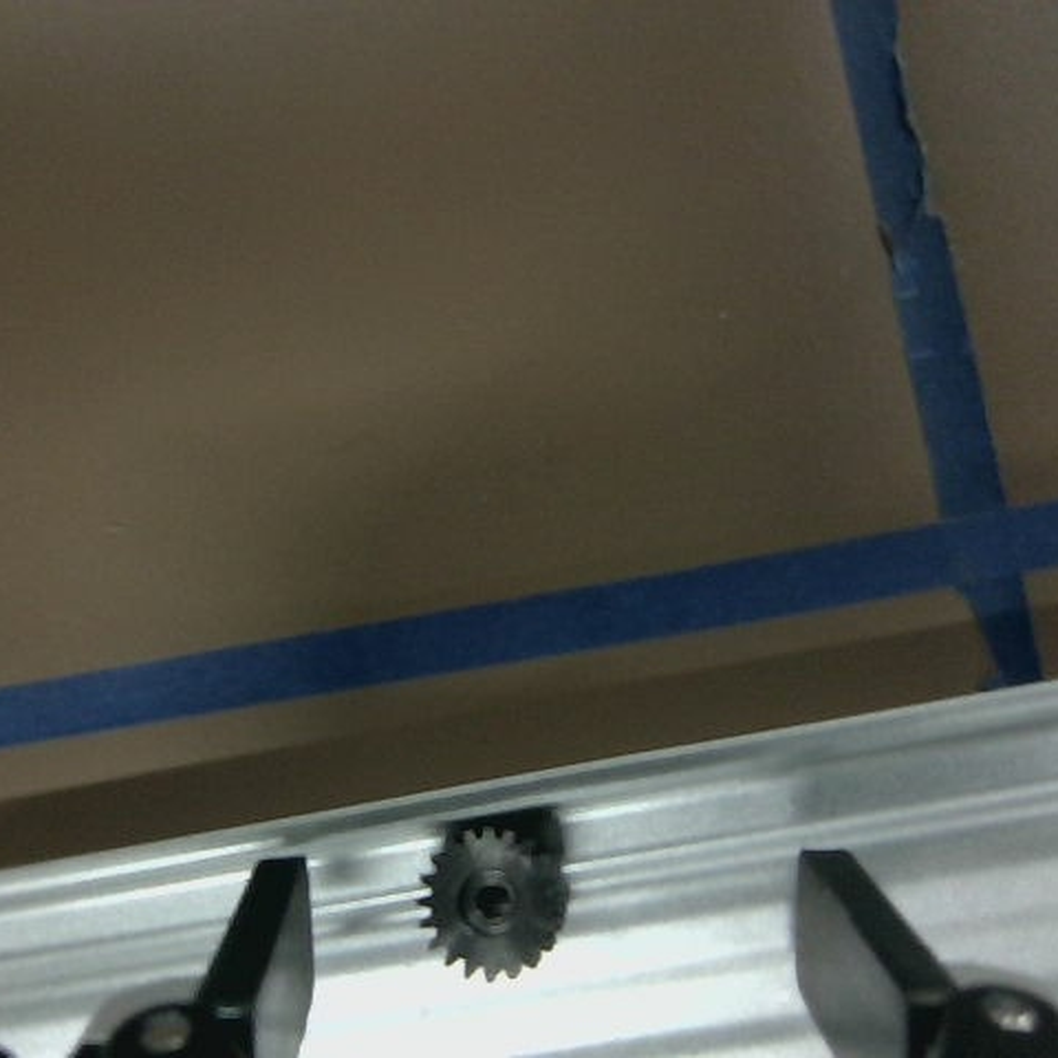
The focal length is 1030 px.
The small dark gear sits 15.0 cm from the camera.
The true width of the small dark gear is 2.0 cm.
